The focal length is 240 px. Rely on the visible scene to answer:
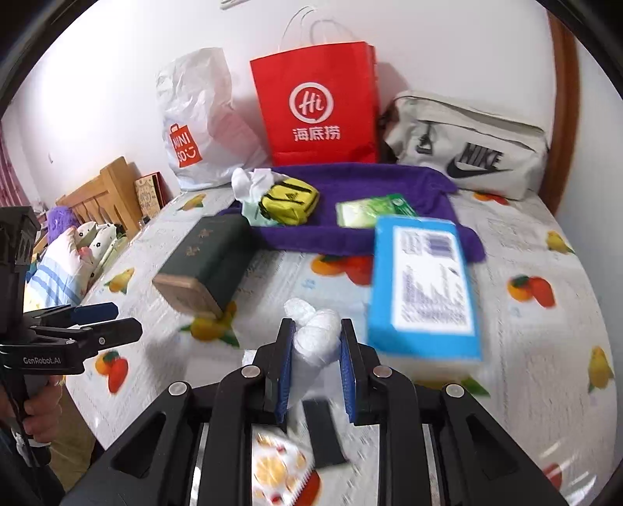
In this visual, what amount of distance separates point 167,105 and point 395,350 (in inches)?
22.60

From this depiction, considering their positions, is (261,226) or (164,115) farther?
(164,115)

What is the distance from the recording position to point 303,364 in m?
0.100

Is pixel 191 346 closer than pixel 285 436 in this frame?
No

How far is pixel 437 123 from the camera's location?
1.104 feet

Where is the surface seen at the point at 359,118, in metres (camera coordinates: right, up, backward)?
(0.078, 0.269, -0.378)

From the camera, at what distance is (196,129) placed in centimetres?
38.1

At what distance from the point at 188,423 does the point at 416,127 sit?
0.496m

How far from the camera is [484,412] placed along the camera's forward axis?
1.92 inches

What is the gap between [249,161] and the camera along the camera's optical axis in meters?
0.480

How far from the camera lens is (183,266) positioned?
229mm

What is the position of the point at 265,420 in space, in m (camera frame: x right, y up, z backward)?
(-0.016, -0.049, -0.063)

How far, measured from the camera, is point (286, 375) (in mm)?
86

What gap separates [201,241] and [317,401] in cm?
21.3

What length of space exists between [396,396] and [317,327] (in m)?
0.052

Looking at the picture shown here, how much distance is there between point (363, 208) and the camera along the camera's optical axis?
307mm

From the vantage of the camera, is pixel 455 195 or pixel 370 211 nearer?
pixel 370 211

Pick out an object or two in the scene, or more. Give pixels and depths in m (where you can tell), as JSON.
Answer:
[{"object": "striped pillow", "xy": [55, 273]}, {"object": "blue tissue pack", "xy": [425, 288], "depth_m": 0.176}, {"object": "white MINISO bag", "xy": [195, 125], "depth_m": 0.375}, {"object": "dark green box", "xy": [206, 261], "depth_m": 0.231}, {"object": "small yellow pouch", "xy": [288, 201], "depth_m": 0.339}, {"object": "grey Nike bag", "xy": [467, 148], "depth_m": 0.330}]
